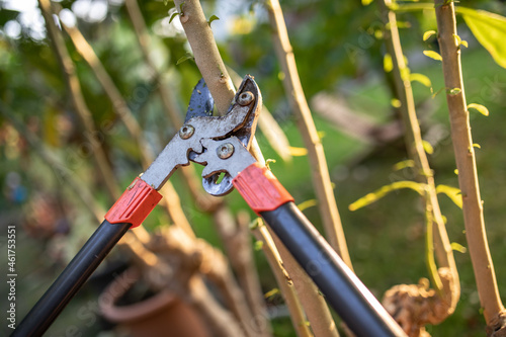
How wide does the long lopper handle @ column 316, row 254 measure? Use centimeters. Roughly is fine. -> around 3 cm
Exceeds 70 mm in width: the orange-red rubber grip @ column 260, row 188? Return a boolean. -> false
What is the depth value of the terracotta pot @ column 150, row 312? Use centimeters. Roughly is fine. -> around 154 cm
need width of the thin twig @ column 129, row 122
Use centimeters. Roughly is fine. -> around 2 cm
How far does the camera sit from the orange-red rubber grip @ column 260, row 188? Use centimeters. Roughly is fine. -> around 62 cm
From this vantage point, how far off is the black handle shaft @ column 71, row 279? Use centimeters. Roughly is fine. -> around 66 cm
